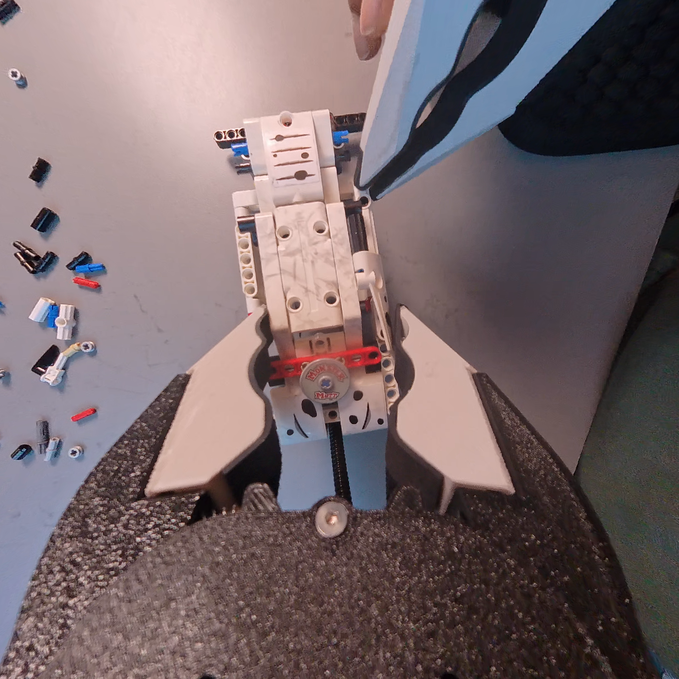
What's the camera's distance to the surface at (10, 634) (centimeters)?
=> about 21.4 cm
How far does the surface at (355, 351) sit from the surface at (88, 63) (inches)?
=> about 10.7 in
